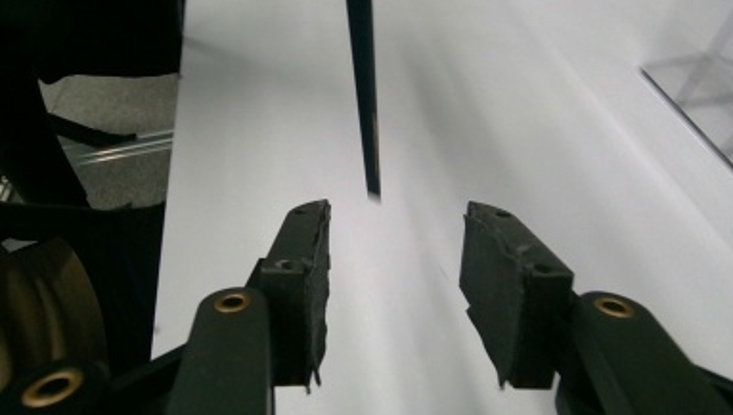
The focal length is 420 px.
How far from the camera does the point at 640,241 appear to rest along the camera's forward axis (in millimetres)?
203

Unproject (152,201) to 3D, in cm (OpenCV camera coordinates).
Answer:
(-53.3, -1.5, 101.7)

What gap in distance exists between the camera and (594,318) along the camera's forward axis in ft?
0.21

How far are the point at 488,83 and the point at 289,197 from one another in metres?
0.15

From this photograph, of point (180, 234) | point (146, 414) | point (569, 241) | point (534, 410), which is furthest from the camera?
point (180, 234)

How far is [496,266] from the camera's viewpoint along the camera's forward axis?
8.2 centimetres

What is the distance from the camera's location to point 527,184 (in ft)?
0.75

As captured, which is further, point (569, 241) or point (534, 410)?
point (569, 241)

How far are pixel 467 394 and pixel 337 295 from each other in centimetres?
7.1

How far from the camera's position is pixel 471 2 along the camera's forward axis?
0.34 metres

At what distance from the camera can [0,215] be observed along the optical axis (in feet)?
1.05

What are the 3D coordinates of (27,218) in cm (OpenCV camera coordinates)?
(-27.9, 0.9, 33.2)

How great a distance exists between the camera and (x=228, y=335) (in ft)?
0.20

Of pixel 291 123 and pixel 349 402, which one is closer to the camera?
pixel 349 402

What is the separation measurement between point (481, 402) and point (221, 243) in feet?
0.49

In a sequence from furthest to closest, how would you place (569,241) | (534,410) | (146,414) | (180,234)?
1. (180,234)
2. (569,241)
3. (534,410)
4. (146,414)

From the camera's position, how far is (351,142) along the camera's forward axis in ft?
0.85

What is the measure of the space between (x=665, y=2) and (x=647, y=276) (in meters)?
0.24

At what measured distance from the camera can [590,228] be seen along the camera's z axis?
0.689 feet

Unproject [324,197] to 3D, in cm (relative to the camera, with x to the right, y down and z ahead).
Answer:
(-2.4, -0.6, 23.6)

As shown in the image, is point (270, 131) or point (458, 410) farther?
point (270, 131)

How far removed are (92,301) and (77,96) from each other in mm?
1227

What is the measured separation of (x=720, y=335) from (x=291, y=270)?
7.66 inches
